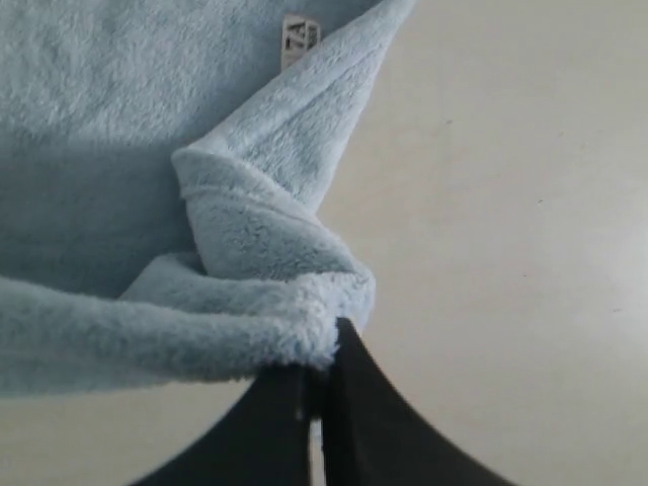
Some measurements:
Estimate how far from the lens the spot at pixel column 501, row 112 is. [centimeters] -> 30.8 centimeters.
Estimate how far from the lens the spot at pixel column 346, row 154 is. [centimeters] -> 27.4 centimeters.
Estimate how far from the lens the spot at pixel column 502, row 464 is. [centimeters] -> 29.6 centimeters.
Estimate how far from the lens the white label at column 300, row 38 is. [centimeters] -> 26.6 centimeters.
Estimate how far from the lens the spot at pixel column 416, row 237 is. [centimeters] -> 28.5 centimeters.
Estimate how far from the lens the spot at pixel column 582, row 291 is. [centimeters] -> 32.0 centimeters.
